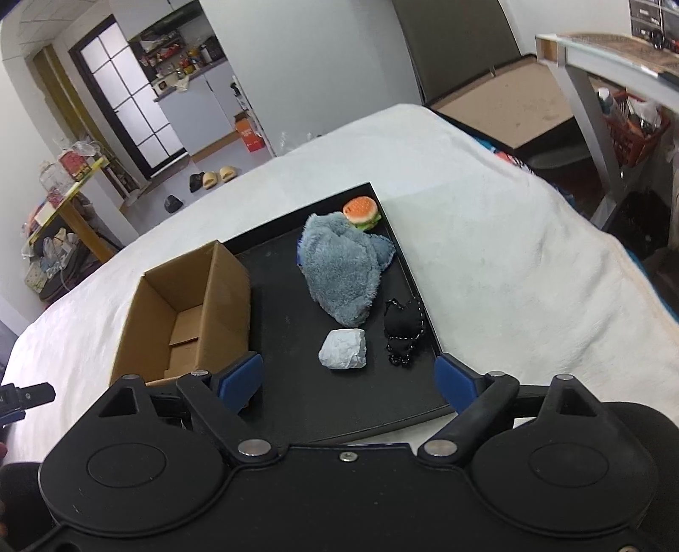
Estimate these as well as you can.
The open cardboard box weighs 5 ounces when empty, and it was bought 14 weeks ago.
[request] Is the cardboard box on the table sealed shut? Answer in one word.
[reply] No
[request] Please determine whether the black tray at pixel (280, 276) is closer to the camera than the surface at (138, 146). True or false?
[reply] true
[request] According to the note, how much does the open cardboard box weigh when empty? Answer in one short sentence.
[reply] The open cardboard box weighs 5 ounces when empty.
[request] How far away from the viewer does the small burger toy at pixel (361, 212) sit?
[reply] Approximately 16.7 in.
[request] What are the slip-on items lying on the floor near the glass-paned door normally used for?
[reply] Wearing on the feet
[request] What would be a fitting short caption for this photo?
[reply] Robot gripper facing a table of assorted objects
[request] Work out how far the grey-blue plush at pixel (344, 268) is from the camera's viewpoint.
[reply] 13.3 in from the camera.
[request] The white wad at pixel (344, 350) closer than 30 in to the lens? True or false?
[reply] true
